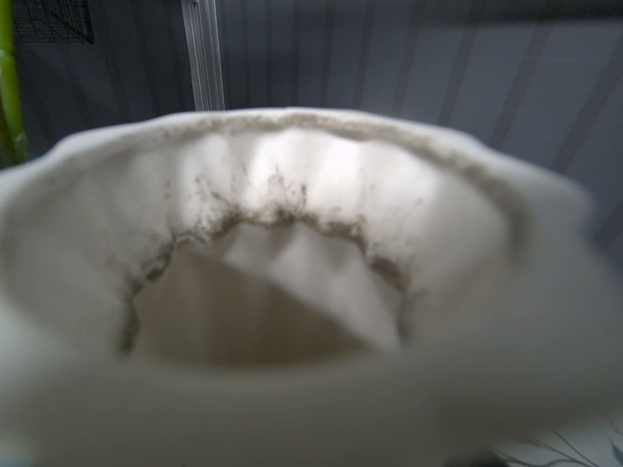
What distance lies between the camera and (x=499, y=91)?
0.982 feet

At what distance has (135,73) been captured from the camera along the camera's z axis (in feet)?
1.330

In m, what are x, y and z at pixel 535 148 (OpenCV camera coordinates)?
(0.226, -0.082, 0.304)

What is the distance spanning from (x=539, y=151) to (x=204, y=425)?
1.228 ft

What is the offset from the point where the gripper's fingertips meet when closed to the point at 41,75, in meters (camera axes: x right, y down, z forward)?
(-0.362, -0.256, 0.214)

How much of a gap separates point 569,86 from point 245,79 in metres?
0.440

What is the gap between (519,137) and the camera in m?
0.307

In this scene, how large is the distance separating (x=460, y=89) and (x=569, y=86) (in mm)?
84

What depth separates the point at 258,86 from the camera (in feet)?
1.537

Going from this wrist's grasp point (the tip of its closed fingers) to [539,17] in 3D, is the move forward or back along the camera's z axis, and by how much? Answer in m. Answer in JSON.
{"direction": "forward", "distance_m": 0.170}

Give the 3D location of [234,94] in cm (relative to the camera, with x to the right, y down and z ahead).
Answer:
(-16.0, -26.7, 51.2)

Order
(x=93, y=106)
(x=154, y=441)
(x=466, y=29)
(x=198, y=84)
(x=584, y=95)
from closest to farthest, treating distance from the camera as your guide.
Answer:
1. (x=154, y=441)
2. (x=584, y=95)
3. (x=466, y=29)
4. (x=93, y=106)
5. (x=198, y=84)

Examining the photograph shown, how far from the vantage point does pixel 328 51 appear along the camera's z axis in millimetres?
375

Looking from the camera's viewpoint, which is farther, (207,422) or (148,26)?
(148,26)

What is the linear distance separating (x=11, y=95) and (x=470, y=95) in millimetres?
376

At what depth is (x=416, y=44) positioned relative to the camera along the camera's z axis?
319 mm

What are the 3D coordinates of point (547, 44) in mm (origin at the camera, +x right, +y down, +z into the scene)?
(211, -162, 269)

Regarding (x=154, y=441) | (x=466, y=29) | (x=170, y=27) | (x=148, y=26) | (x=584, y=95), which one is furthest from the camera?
(x=170, y=27)

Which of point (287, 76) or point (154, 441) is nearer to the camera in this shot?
point (154, 441)

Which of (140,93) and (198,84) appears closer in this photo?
(140,93)

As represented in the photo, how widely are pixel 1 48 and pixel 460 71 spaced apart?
1.211 ft

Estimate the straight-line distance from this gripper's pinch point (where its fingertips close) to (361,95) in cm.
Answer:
37.2

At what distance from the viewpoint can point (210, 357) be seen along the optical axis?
110 mm

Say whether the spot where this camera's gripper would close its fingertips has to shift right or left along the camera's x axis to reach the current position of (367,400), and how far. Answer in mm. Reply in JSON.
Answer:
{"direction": "right", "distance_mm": 26}

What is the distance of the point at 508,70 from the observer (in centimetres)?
28.9

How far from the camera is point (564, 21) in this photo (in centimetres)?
25.8

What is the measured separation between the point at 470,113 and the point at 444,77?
48mm
